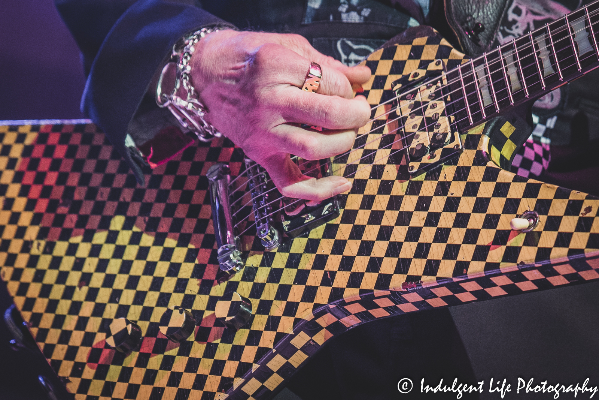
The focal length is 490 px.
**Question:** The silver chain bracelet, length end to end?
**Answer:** 80 mm

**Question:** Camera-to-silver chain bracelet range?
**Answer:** 375 mm

